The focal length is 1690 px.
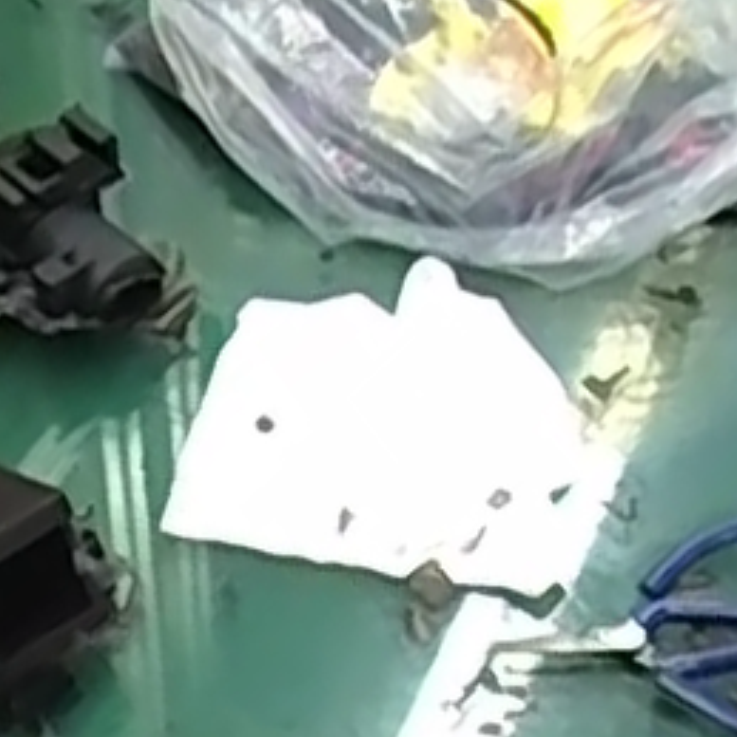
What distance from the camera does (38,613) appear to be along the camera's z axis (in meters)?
0.412

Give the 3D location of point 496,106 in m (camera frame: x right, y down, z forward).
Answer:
(0.041, -0.085, 0.554)

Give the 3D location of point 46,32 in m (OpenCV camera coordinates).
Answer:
(-0.141, -0.147, 0.743)

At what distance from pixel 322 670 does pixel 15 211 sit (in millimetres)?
173

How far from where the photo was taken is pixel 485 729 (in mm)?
441

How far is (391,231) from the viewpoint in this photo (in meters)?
0.556

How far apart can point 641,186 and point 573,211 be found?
26mm

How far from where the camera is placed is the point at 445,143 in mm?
538

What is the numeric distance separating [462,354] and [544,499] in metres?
0.056

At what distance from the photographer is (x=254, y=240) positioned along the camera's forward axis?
24.60 inches

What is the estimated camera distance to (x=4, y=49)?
757 mm

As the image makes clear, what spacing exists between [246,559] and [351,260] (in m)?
0.134

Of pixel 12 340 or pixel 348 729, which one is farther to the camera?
pixel 12 340

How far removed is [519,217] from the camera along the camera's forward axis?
0.560 metres

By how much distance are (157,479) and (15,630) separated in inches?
3.88

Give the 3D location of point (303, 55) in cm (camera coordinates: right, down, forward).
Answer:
(-2.1, -10.2, 55.6)

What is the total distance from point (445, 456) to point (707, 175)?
0.146 m

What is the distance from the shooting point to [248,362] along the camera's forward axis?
20.51 inches

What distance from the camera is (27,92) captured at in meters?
0.764
